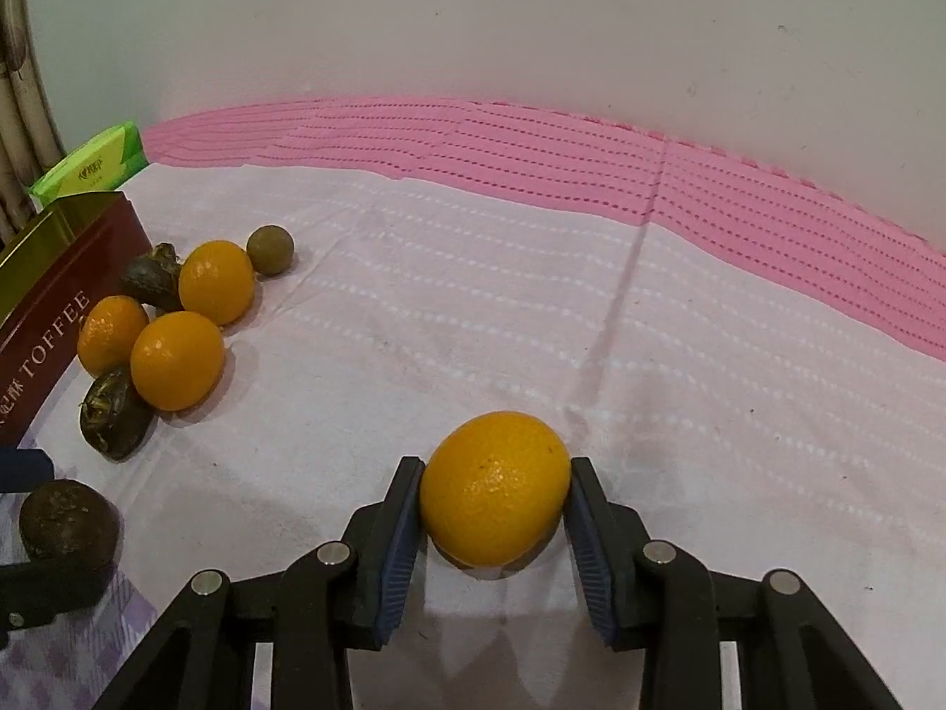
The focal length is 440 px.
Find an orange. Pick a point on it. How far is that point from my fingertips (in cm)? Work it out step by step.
Where the fingertips would meet: pixel (497, 480), depth: about 12.9 cm
Orange: pixel (495, 489), depth: about 9.6 cm
Ahead = object depth - fingertip depth = 9.6 - 12.9 = -3.3 cm
Right of the fingertips: about -0.1 cm
Down from the fingertips: about -0.7 cm
Distance = sqrt(ahead^2 + right^2 + down^2) = sqrt((-3.3)^2 + (-0.1)^2 + (-0.7)^2) = 3.4 cm
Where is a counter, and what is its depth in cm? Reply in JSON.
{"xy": [709, 376], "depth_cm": 14.8}
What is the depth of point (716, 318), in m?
0.169
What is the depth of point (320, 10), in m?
0.295
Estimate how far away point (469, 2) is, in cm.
26.4
